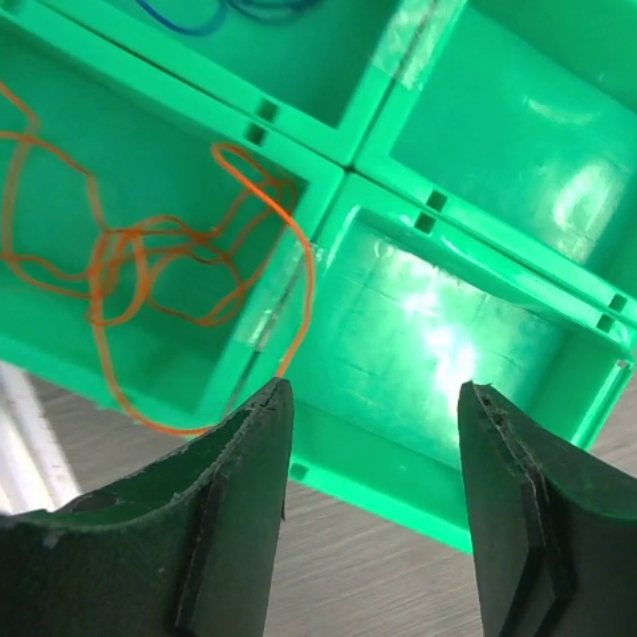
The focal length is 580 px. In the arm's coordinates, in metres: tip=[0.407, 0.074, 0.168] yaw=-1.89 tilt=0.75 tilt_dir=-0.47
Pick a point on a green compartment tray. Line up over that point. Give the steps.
Green compartment tray: pixel (438, 315)
Spot straight below the gripper: (344, 315)
Error right in the image ≈ 0.051 m
Error up in the image ≈ 0.000 m
Image right, in the arm's axes = (cos(yaw), sin(yaw)) = (cos(-1.89), sin(-1.89)) = (-0.314, -0.949)
Image up, in the arm's axes = (-sin(yaw), cos(yaw)) = (0.949, -0.314)
Move = error right * image right + error up * image up = 0.051 * (-0.314, -0.949) + 0.000 * (0.949, -0.314) = (-0.016, -0.048) m
Goal = tip + move = (0.407, 0.074) + (-0.016, -0.048) = (0.391, 0.026) m
Distance to move = sqrt((-0.016)^2 + (-0.048)^2) = 0.051 m
Lined up before moving (within 0.02 m)? 0.051 >= 0.02, so no
